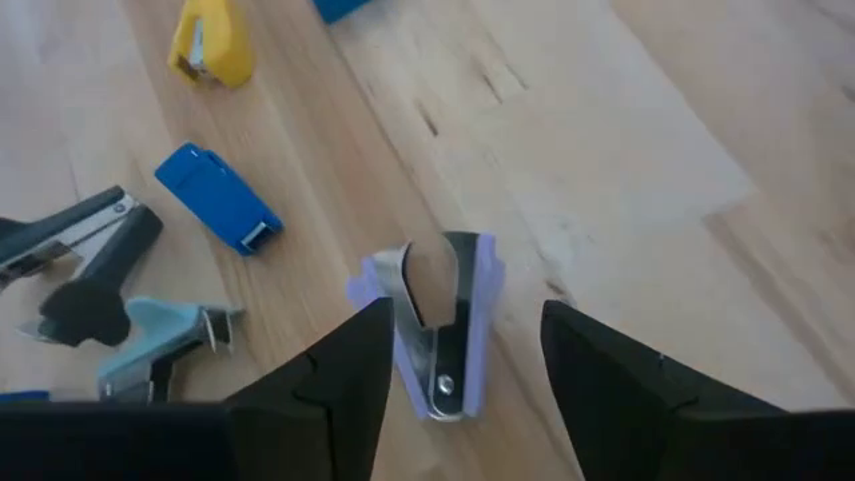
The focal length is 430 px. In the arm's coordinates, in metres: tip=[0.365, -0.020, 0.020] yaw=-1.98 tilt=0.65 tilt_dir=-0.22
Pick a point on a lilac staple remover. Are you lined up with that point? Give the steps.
Lilac staple remover: at (452, 350)
Where the gripper would land if it went straight down: (473, 322)
Error right in the image ~ -0.006 m
Error up in the image ~ -0.008 m
Image right, in the arm's axes = (cos(yaw), sin(yaw)) = (cos(-1.98), sin(-1.98)) = (-0.398, -0.917)
Image up, in the arm's axes = (-sin(yaw), cos(yaw)) = (0.917, -0.398)
Move = error right * image right + error up * image up = -0.006 * (-0.398, -0.917) + (-0.008) * (0.917, -0.398) = (-0.005, 0.009) m
Goal = tip + move = (0.365, -0.020) + (-0.005, 0.009) = (0.360, -0.011) m
Length of the move = sqrt((-0.005)**2 + 0.009**2) = 0.010 m
Lined up (within 0.02 m)? 0.010 < 0.02, so yes
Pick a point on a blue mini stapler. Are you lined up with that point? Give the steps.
Blue mini stapler: at (217, 199)
Where the gripper would land if it went straight down: (473, 322)
Error right in the image ~ -0.083 m
Error up in the image ~ 0.040 m
Image right, in the arm's axes = (cos(yaw), sin(yaw)) = (cos(-1.98), sin(-1.98)) = (-0.398, -0.917)
Image up, in the arm's axes = (-sin(yaw), cos(yaw)) = (0.917, -0.398)
Move = error right * image right + error up * image up = -0.083 * (-0.398, -0.917) + 0.040 * (0.917, -0.398) = (0.070, 0.060) m
Goal = tip + move = (0.365, -0.020) + (0.070, 0.060) = (0.435, 0.040) m
Length of the move = sqrt(0.070**2 + 0.060**2) = 0.092 m
Lined up (within 0.02 m)? 0.092 >= 0.02, so no
